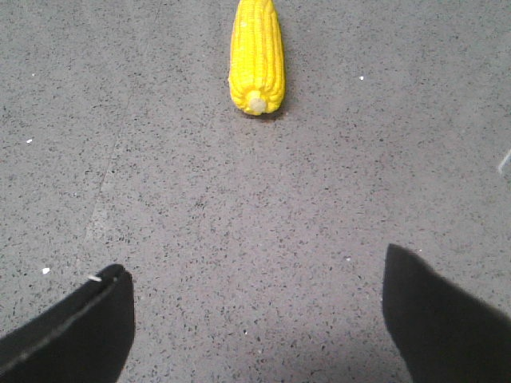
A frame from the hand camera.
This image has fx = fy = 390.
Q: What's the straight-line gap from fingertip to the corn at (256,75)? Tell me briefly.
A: About 9.9 in from the corn at (256,75).
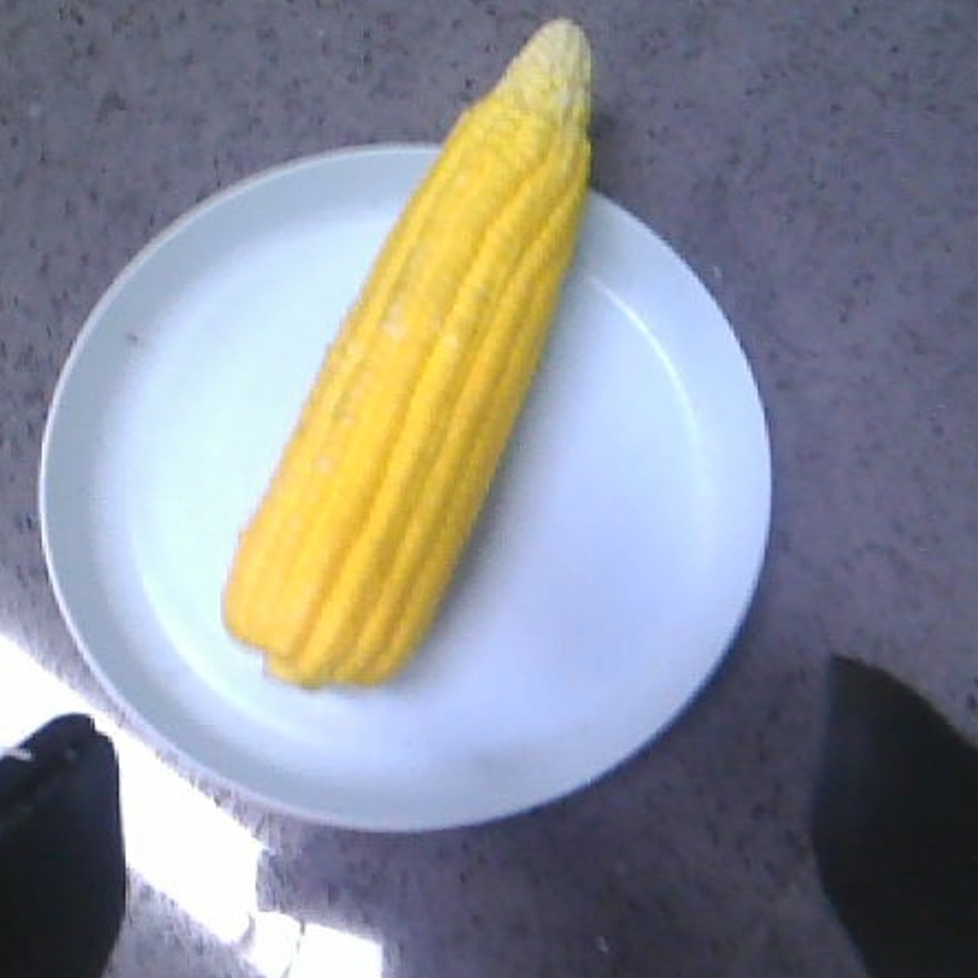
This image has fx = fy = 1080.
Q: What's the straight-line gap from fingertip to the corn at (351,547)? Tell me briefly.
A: About 5.0 in from the corn at (351,547).
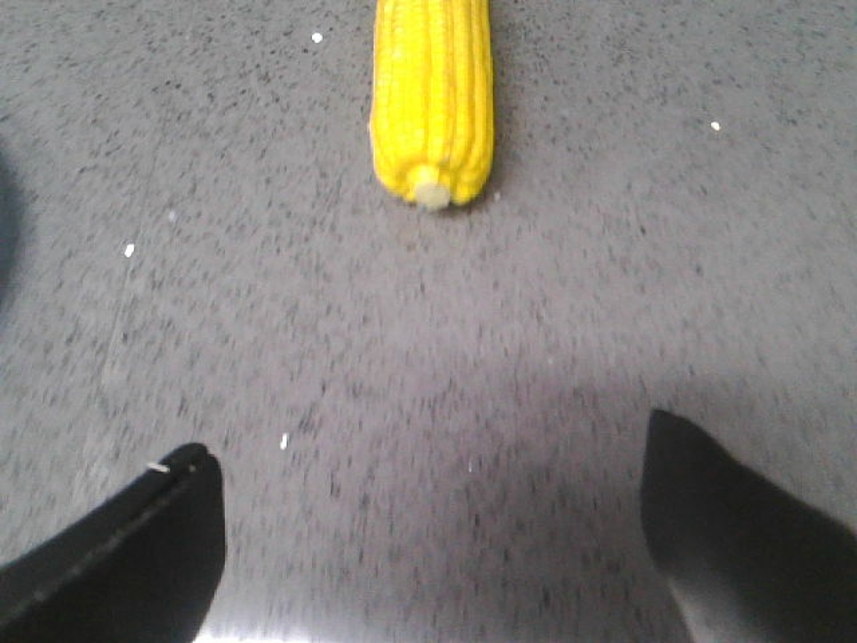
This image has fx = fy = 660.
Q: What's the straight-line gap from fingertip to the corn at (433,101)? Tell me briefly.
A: About 7.0 in from the corn at (433,101).
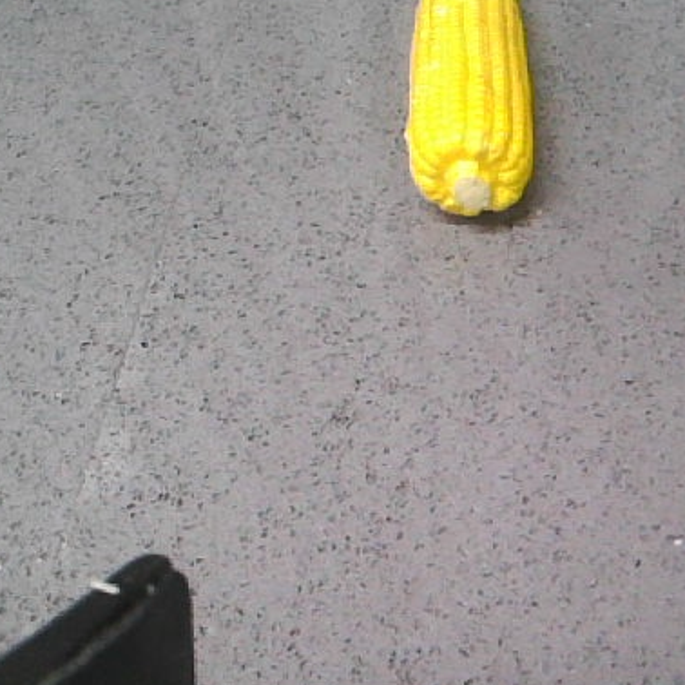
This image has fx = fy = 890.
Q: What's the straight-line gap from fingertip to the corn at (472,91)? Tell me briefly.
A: About 10.6 in from the corn at (472,91).
